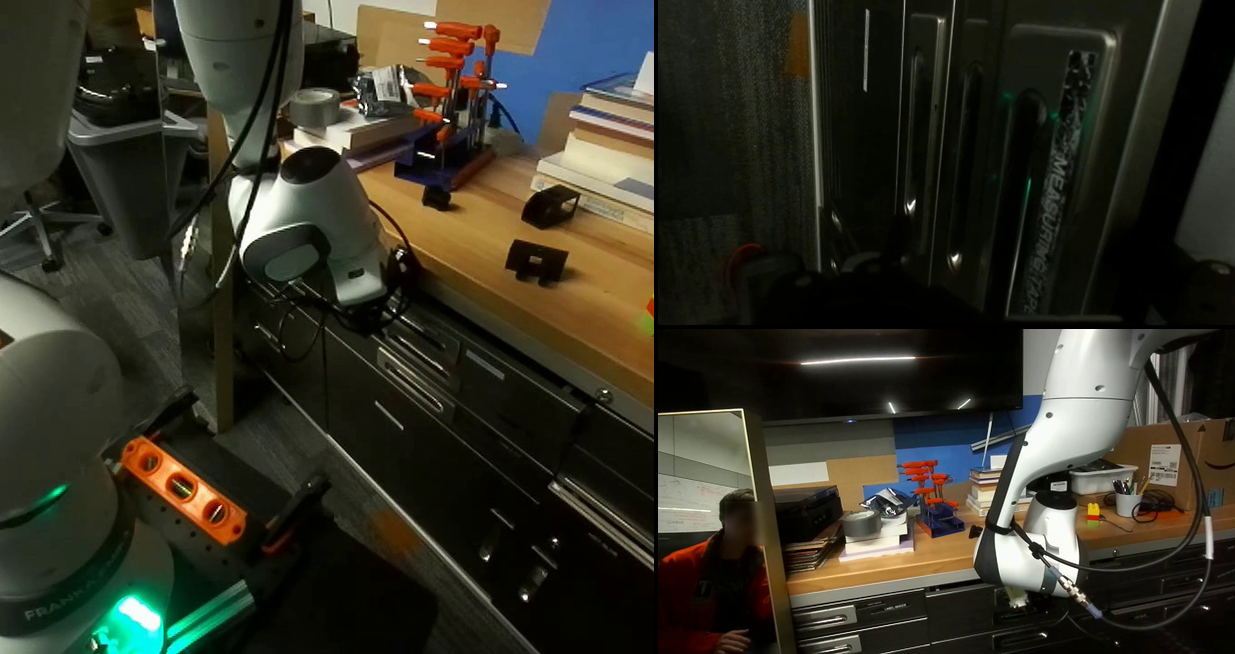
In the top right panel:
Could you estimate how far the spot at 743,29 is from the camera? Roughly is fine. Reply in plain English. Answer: Measured from the camera, the spot at 743,29 is 0.86 m away.
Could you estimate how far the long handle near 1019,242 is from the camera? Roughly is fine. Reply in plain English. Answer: Measured from the camera, the long handle near 1019,242 is 0.17 m away.
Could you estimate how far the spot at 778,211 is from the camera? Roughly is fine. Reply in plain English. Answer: Measured from the camera, the spot at 778,211 is 1.02 m away.
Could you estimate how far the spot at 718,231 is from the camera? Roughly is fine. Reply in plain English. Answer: Measured from the camera, the spot at 718,231 is 0.96 m away.
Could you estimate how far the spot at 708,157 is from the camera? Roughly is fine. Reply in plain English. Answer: Measured from the camera, the spot at 708,157 is 0.90 m away.
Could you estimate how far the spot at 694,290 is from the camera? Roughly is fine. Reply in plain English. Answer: Measured from the camera, the spot at 694,290 is 0.98 m away.
